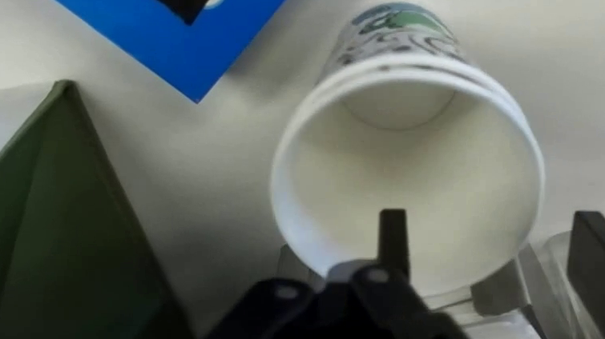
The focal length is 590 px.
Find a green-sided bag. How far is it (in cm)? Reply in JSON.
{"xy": [40, 282], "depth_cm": 29.4}
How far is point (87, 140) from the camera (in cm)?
31.3
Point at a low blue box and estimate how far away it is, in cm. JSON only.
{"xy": [103, 1], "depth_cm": 23.8}
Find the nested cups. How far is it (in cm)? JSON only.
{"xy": [408, 161], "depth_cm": 27.1}
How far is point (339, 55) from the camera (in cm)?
22.6
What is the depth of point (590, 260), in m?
0.153
